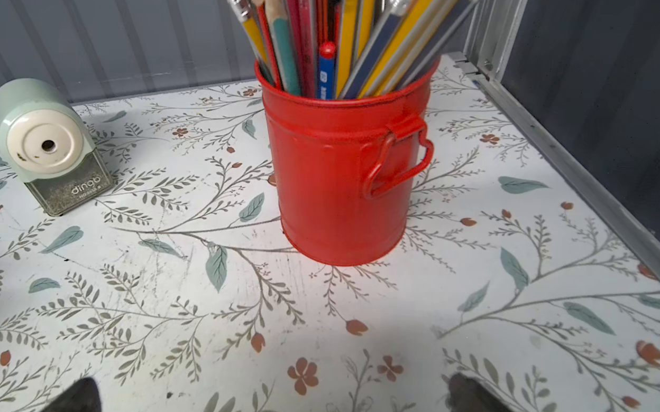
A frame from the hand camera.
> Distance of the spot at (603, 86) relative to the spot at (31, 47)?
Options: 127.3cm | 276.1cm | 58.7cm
58.7cm
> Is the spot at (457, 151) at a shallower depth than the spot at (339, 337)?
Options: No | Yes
No
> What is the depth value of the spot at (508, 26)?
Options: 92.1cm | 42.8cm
42.8cm
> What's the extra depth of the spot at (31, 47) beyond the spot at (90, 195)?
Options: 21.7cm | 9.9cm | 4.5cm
9.9cm
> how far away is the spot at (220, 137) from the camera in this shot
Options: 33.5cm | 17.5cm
33.5cm
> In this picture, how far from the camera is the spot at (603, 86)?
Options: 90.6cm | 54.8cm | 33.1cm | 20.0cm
33.1cm
